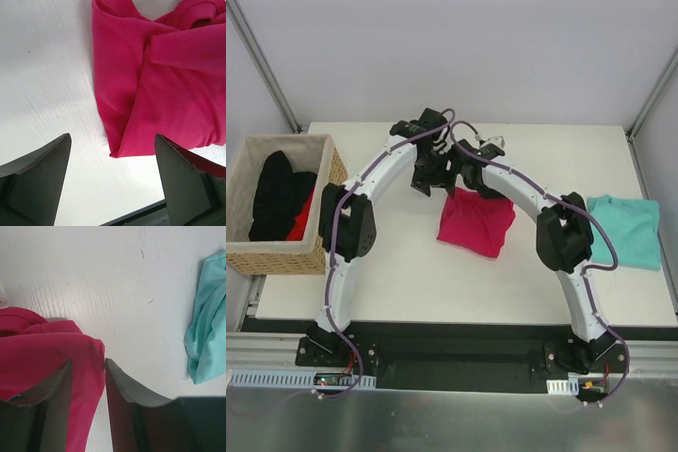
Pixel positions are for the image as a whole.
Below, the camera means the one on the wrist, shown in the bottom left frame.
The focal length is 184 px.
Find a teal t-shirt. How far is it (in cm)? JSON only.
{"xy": [217, 320], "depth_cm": 28.7}
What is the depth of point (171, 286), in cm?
28.8
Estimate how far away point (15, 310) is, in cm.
18.8
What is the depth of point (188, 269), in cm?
29.8
